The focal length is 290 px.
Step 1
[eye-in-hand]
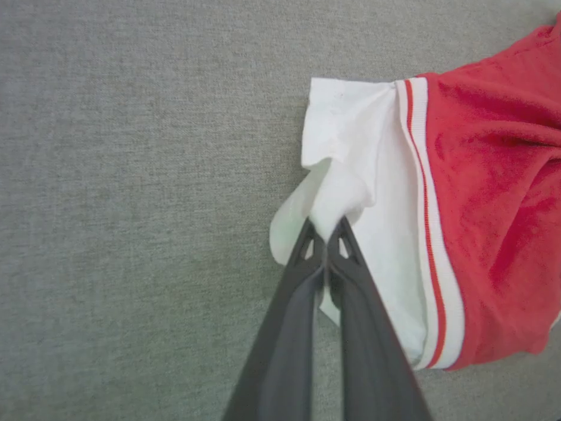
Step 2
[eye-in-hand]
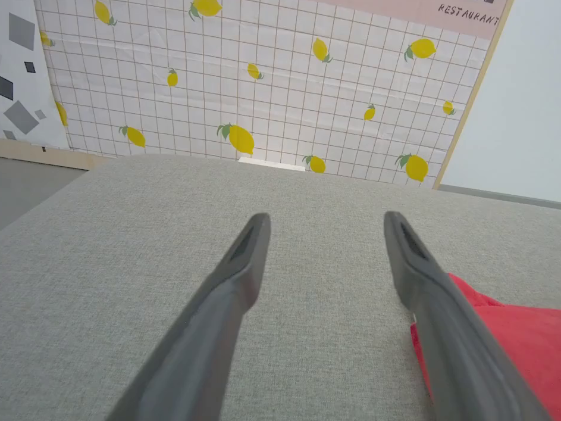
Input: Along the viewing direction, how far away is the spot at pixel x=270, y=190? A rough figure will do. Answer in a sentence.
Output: The camera sees the spot at pixel x=270, y=190 at a depth of 0.39 m.
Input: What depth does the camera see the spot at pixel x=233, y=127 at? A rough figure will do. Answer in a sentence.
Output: Measured from the camera, the spot at pixel x=233, y=127 is 0.94 m away.
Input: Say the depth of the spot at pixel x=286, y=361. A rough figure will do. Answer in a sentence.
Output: The depth of the spot at pixel x=286, y=361 is 0.20 m.
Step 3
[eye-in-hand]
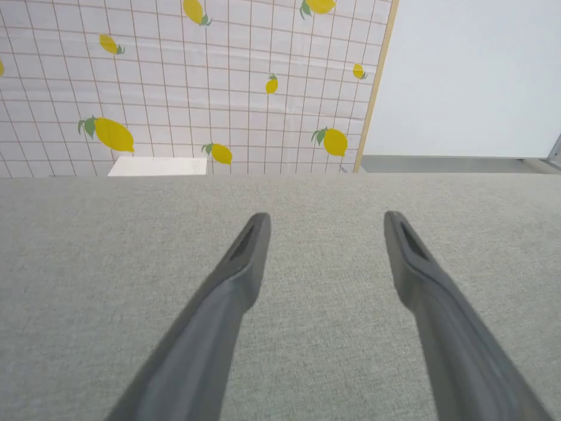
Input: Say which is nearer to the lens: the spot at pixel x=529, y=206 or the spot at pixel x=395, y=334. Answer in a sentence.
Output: Comparing how far the spot at pixel x=529, y=206 and the spot at pixel x=395, y=334 are from the camera, the nearer is the spot at pixel x=395, y=334.
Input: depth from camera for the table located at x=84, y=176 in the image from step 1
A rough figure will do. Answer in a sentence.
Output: The table located at x=84, y=176 in the image from step 1 sits 0.13 m from the camera.
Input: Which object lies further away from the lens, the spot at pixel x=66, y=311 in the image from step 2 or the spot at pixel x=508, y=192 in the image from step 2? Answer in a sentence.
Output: Of the spot at pixel x=66, y=311 in the image from step 2 and the spot at pixel x=508, y=192 in the image from step 2, the one with the larger depth is the spot at pixel x=508, y=192 in the image from step 2.
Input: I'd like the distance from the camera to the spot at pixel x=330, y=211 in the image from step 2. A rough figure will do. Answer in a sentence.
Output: From the lens, the spot at pixel x=330, y=211 in the image from step 2 is about 0.35 m away.
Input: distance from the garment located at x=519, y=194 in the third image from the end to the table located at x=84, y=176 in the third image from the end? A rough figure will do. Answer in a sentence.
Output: distance from the garment located at x=519, y=194 in the third image from the end to the table located at x=84, y=176 in the third image from the end is roughly 0.22 m
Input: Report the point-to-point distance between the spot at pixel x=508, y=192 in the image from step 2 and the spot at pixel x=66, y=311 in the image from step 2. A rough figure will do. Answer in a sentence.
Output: The spot at pixel x=508, y=192 in the image from step 2 and the spot at pixel x=66, y=311 in the image from step 2 sit about 1.46 m from each other.
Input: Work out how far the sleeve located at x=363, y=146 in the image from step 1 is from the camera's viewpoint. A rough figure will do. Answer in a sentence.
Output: Along the camera's viewing axis, the sleeve located at x=363, y=146 in the image from step 1 is 0.14 m out.
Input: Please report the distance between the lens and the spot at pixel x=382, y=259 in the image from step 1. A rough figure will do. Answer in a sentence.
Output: Seen from the camera, the spot at pixel x=382, y=259 in the image from step 1 lies at a depth of 0.13 m.
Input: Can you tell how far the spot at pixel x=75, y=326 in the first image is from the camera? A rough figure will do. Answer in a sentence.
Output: The spot at pixel x=75, y=326 in the first image lies at roughly 0.12 m from the camera.
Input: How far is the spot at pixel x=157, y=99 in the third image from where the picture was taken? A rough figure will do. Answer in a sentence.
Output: The depth of the spot at pixel x=157, y=99 in the third image is 0.74 m.
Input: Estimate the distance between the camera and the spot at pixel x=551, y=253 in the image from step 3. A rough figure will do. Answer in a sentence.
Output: Along the camera's viewing axis, the spot at pixel x=551, y=253 in the image from step 3 is 0.25 m out.
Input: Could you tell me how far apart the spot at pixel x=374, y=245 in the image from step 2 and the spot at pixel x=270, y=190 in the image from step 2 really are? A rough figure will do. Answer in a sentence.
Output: The direct distance between the spot at pixel x=374, y=245 in the image from step 2 and the spot at pixel x=270, y=190 in the image from step 2 works out to 0.16 m.
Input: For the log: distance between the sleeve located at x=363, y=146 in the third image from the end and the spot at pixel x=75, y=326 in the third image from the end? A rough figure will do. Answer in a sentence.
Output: From the sleeve located at x=363, y=146 in the third image from the end to the spot at pixel x=75, y=326 in the third image from the end it is 0.14 m.
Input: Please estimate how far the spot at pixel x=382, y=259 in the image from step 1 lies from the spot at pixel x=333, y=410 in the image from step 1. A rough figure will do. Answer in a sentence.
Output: The Euclidean distance from the spot at pixel x=382, y=259 in the image from step 1 to the spot at pixel x=333, y=410 in the image from step 1 measures 0.07 m.
